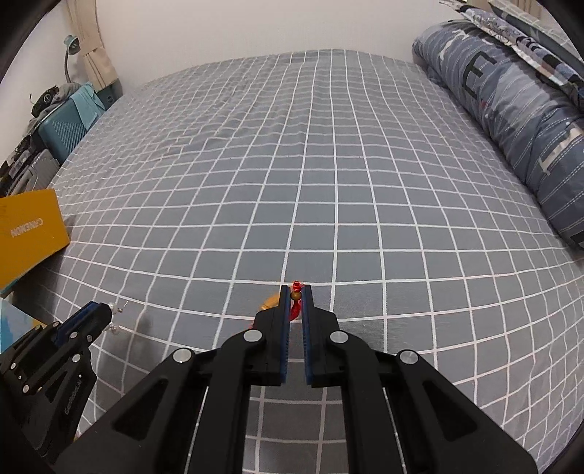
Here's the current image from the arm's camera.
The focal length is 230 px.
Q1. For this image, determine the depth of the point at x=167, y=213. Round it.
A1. 28 cm.

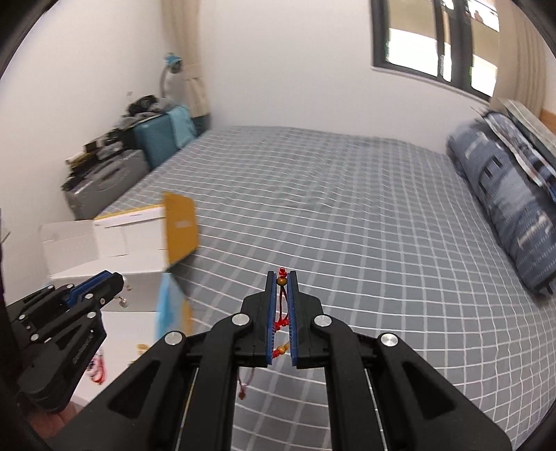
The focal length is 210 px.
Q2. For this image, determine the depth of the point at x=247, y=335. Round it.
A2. 7 cm.

